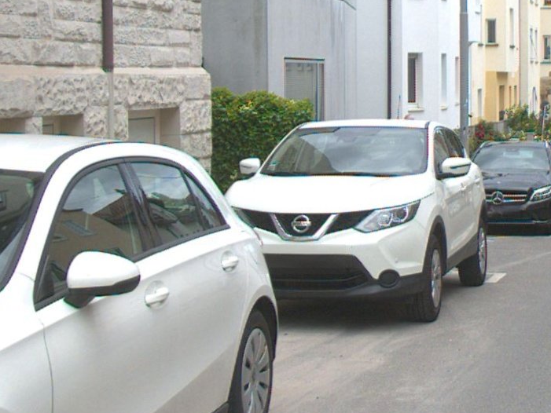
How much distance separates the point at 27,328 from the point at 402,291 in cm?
592

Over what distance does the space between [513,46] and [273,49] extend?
123 ft

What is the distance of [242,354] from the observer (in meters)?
5.68

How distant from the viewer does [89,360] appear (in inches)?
163

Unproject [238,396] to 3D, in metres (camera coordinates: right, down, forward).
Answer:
(-0.16, 0.81, 5.82)

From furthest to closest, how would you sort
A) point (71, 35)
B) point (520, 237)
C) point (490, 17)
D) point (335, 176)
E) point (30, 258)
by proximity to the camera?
point (490, 17), point (520, 237), point (71, 35), point (335, 176), point (30, 258)

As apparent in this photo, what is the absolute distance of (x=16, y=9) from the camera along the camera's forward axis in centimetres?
1156

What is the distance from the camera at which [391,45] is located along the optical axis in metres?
35.8

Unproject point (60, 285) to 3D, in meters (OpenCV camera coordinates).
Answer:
(-0.69, 0.24, 4.24)

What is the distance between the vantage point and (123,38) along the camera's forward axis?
1371 centimetres

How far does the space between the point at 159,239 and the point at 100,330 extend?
93 centimetres

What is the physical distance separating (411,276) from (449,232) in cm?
101

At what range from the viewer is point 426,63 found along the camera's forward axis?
121 ft

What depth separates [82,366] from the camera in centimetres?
411

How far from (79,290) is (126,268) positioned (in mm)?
227

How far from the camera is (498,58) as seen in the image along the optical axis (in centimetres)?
5524

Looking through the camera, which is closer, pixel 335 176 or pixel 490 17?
pixel 335 176

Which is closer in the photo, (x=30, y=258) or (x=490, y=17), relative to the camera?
(x=30, y=258)

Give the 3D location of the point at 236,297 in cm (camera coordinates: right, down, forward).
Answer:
(-16, 37, 562)

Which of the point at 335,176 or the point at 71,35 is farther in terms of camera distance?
the point at 71,35

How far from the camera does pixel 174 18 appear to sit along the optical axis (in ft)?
49.1

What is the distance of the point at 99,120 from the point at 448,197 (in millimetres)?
4152

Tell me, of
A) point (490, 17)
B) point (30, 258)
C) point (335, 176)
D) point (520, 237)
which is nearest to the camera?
point (30, 258)
